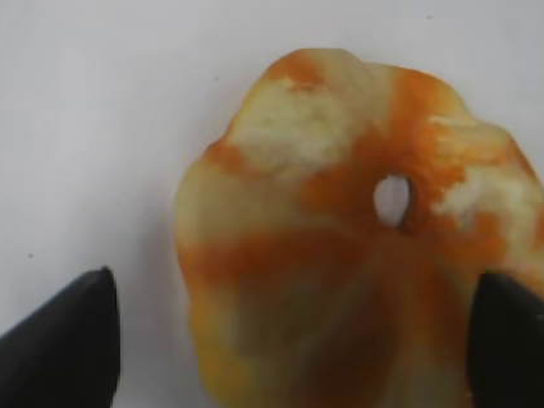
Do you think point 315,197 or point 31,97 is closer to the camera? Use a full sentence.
Looking at point 315,197 and point 31,97, the camera sits closer to point 315,197.
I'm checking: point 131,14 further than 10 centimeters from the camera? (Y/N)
Y.
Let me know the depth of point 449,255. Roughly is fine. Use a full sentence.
Point 449,255 appears at a camera distance of 14 centimeters.
